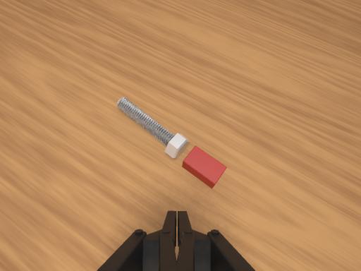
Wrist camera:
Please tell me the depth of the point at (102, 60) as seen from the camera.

~37.7 centimetres

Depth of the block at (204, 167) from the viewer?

~27.0 centimetres

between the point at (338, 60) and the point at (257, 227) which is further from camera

The point at (338, 60)

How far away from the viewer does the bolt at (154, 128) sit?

~29.2 centimetres

